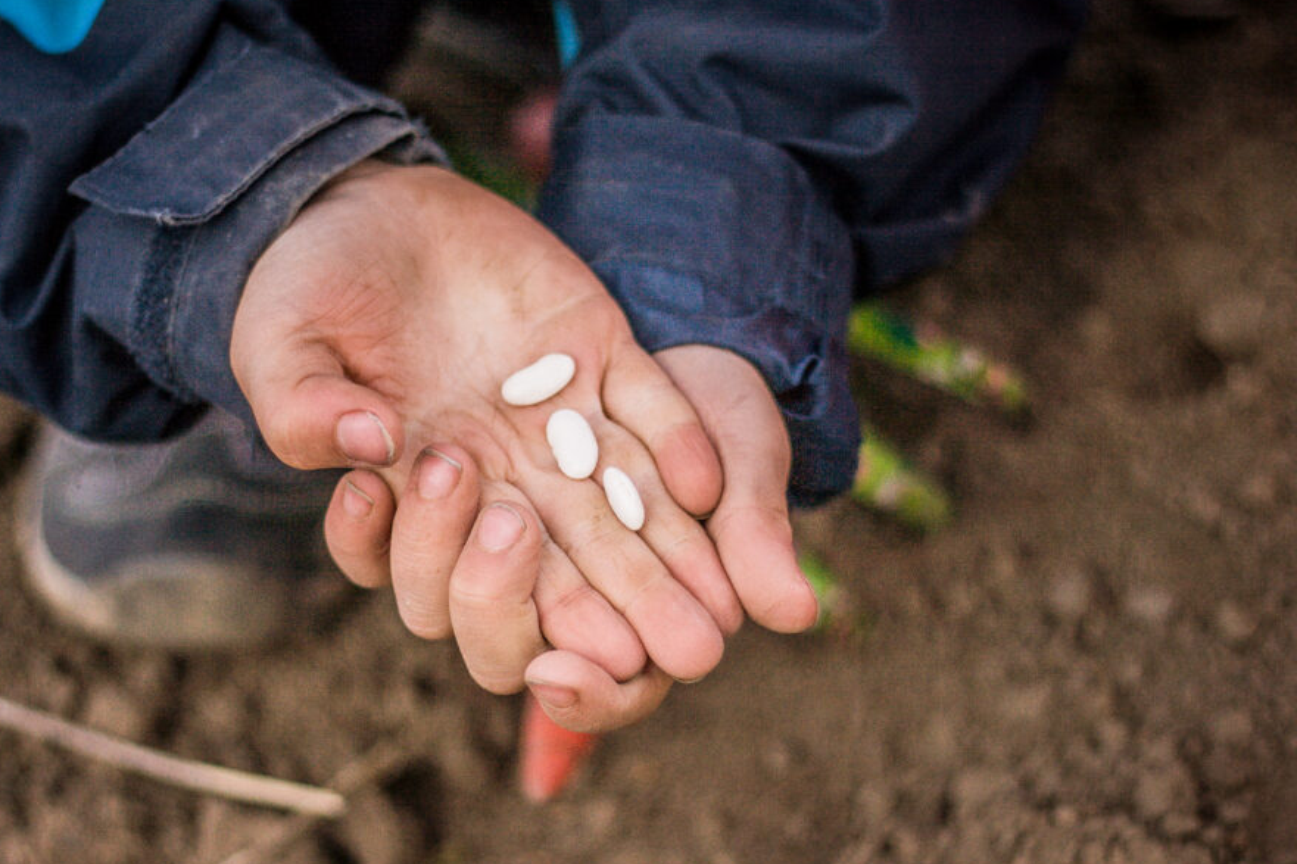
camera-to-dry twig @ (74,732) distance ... 15.2 in.
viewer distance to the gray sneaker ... 16.4 in.
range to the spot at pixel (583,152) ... 13.6 in.
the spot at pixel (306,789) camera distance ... 14.8 in.
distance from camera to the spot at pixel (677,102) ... 13.9 in.
